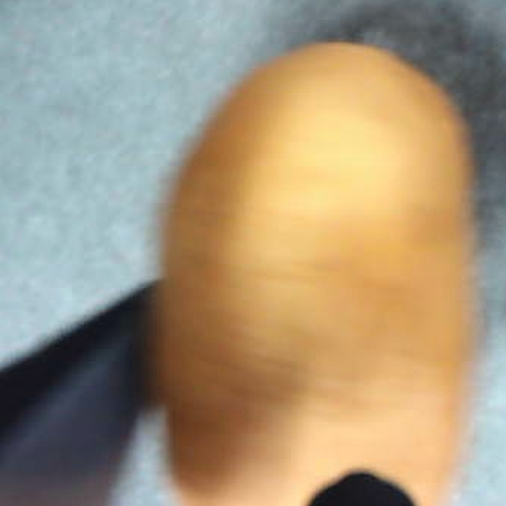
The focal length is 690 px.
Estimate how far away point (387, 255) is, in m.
0.097
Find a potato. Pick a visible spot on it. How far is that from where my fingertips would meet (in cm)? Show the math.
Where the fingertips would meet: at (351, 296), depth ≈ 13.4 cm
Potato: at (317, 275), depth ≈ 9.5 cm
Forward = object depth − fingertip depth = 9.5 − 13.4 = -3.9 cm
Right of the fingertips ≈ -0.5 cm
Down from the fingertips ≈ -1.1 cm
Straight-line distance = √(forward² + right² + down²) = √((-3.9)² + (-0.5)² + (-1.1)²) = 4.1 cm
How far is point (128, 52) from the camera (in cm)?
15.2
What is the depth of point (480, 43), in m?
0.143
